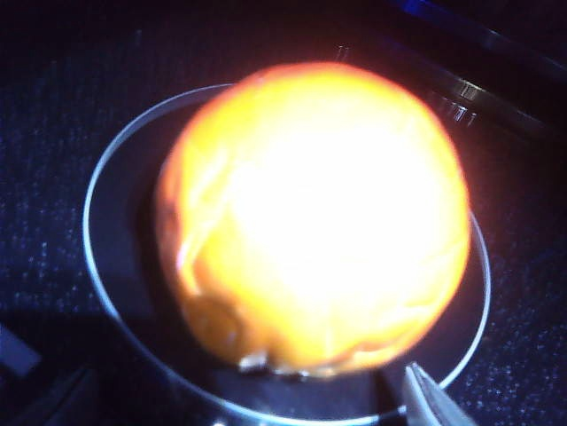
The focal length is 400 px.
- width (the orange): 7 centimetres.
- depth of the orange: 7 centimetres.
